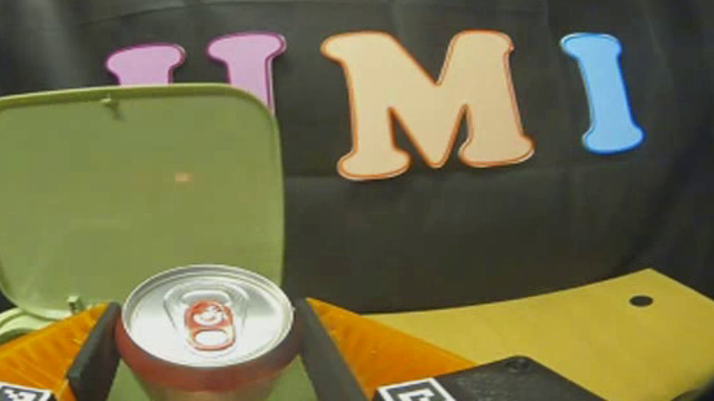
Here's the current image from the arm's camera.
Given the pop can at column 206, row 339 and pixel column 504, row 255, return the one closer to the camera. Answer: the pop can at column 206, row 339
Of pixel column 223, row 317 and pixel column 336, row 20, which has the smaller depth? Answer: pixel column 223, row 317
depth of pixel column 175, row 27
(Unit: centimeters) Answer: 60.5 centimetres
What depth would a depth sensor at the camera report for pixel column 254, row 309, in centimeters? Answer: 13.7 centimetres
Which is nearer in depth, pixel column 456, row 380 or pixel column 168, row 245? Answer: pixel column 456, row 380
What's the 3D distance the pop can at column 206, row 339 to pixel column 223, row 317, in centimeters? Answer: 1.2 centimetres
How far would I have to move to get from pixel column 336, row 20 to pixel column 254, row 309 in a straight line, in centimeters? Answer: 63.4 centimetres
